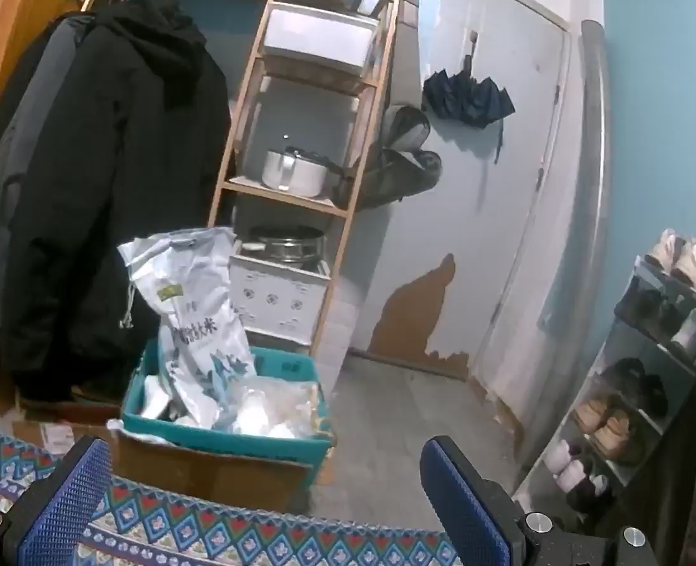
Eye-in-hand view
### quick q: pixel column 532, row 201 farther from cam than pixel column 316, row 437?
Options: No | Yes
Yes

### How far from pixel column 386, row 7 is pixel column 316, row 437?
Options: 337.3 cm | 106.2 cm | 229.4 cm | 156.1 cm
106.2 cm

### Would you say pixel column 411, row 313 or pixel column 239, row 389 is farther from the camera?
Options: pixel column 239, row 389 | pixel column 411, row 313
pixel column 411, row 313

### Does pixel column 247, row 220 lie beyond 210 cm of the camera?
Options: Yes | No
No

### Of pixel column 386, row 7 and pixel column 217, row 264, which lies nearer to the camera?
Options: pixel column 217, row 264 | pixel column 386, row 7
pixel column 217, row 264

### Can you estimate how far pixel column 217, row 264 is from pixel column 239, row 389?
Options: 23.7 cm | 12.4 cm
23.7 cm

